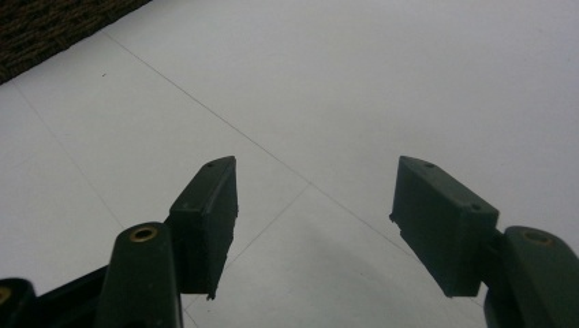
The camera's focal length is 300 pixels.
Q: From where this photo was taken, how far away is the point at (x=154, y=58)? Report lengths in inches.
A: 10.4 inches
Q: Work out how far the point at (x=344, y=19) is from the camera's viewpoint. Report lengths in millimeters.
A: 262 millimeters
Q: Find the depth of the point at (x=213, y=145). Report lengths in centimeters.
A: 19.9 centimeters
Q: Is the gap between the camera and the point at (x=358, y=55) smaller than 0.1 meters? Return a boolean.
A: false
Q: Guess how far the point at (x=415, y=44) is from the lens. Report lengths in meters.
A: 0.233 meters
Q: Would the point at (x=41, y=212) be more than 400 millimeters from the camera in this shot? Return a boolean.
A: false
